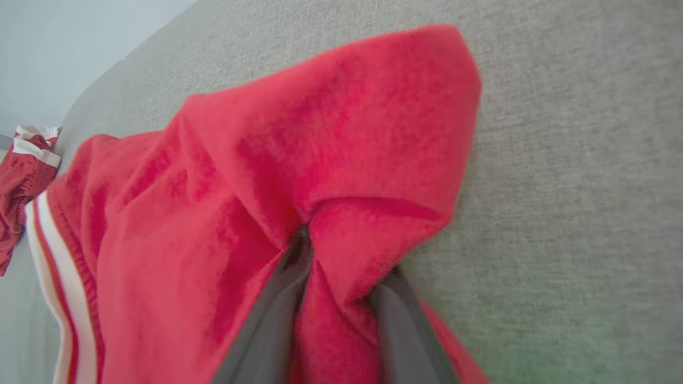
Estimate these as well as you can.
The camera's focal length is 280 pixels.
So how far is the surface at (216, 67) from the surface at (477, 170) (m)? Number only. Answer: 0.182
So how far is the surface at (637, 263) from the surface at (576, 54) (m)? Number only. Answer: 0.066
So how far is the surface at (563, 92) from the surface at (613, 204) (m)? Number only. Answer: 0.037
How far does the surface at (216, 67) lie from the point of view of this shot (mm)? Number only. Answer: 191
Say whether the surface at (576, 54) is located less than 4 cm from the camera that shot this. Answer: No
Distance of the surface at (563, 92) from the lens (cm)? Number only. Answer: 8.6
